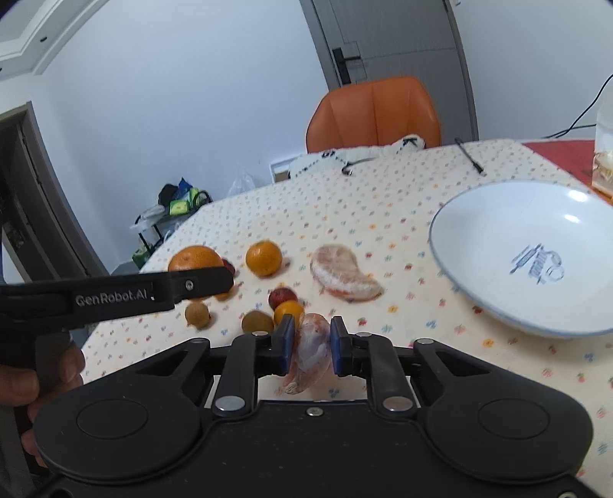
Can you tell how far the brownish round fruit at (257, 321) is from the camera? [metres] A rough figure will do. It's about 0.22 metres away.
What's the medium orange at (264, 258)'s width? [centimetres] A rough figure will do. About 4 centimetres across.
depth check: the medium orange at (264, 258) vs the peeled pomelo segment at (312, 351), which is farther The medium orange is further.
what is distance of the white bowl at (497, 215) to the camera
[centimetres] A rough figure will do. It's about 25 centimetres away.
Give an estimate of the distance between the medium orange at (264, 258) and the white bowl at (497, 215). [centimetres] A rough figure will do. About 25 centimetres.
